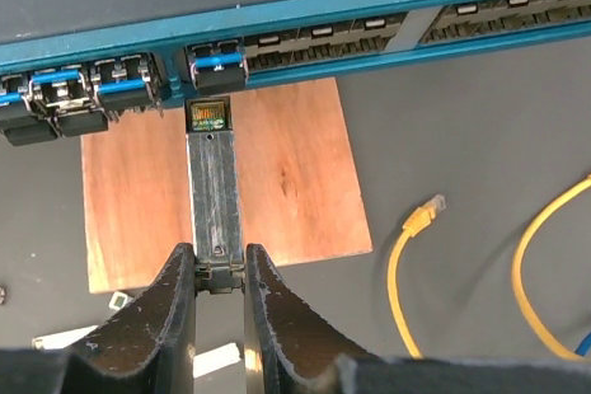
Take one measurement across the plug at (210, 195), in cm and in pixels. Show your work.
Actual span ≈ 1.3 cm
Endpoints: (191, 197), (238, 193)
Span in pixels = √((238 - 191)² + (197 - 193)²) = 47 px
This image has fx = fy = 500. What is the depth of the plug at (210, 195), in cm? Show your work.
Depth = focal length · actual span / span in pixels = 500 · 1.3 / 47 = 13.8 cm
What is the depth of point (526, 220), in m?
0.394
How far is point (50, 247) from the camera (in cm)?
40.6
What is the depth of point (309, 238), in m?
0.389
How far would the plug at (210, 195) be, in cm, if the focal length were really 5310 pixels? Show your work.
Depth = focal length · actual span / span in pixels = 5310 · 1.3 / 47 = 146.9 cm
